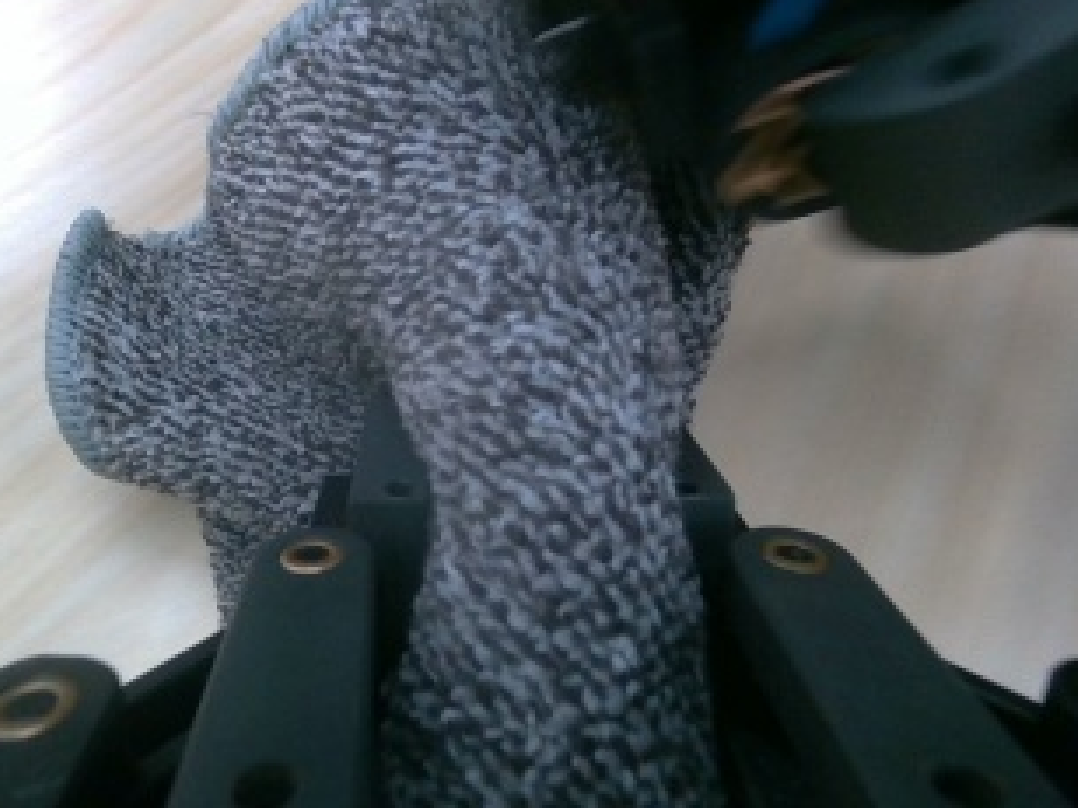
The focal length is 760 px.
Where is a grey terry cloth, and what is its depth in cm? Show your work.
Location: (439, 246)
Edge pixels: (212, 142), (701, 652)
Span in the image = sqrt((701 - 212)^2 + (652 - 142)^2) = 707 px
Actual span: about 8.2 cm
Distance = focal length * actual span / span in the image = 760 * 8.2 / 707 = 8.8 cm
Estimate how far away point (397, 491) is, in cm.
8.1
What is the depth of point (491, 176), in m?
0.085
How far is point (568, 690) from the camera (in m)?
0.067
